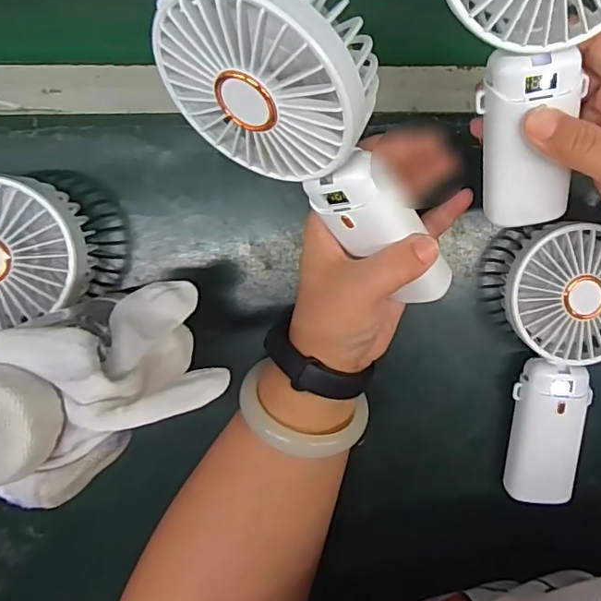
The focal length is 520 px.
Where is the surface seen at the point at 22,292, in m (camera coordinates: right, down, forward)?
(-0.144, -0.009, 0.317)

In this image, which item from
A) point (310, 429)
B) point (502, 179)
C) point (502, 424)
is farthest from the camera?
point (502, 424)

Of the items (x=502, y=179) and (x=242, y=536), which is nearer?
(x=502, y=179)

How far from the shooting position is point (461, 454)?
362mm

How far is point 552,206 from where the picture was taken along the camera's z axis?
255 mm

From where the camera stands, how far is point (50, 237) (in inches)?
13.25

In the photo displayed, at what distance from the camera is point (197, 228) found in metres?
0.35

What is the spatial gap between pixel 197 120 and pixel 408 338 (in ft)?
0.64

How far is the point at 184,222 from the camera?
350 mm

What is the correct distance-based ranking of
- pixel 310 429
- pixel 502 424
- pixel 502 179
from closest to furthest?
pixel 502 179 < pixel 310 429 < pixel 502 424

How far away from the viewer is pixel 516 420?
1.115 ft

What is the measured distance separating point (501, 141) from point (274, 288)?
17.9 centimetres

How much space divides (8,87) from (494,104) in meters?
0.30

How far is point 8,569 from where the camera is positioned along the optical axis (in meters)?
0.39

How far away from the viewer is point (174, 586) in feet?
1.04

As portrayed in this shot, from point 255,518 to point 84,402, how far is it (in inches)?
4.77

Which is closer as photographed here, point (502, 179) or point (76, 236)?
point (502, 179)

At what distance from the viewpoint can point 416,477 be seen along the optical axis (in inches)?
14.12

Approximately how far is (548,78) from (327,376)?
0.19 metres

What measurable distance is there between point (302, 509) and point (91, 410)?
5.54 inches

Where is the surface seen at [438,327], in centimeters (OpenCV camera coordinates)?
(9.7, 1.6, 35.0)

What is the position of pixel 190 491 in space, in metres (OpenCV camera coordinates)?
(-0.057, 0.106, 0.334)
